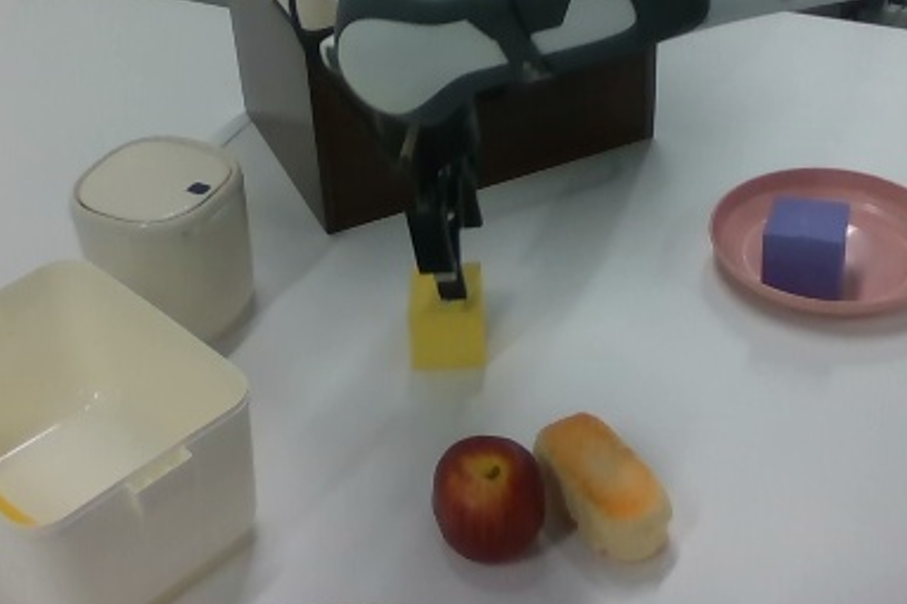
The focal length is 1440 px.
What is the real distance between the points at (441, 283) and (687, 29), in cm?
37.8
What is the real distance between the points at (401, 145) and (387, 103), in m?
0.170
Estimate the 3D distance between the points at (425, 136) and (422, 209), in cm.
5.3
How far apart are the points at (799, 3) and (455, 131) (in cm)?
33.6
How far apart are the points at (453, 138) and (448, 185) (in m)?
0.044
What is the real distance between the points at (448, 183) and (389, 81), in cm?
22.1
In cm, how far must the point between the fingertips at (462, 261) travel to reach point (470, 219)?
4.5
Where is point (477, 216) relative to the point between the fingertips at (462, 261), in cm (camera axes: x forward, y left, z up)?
2.8, -1.3, 3.4
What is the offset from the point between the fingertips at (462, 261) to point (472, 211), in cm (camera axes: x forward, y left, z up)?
2.6, -0.9, 3.8
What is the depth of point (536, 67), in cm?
81.9
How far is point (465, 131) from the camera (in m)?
1.050
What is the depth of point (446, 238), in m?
1.048
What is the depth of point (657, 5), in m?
0.758
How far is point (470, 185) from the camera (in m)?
1.159
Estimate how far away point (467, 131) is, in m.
1.052
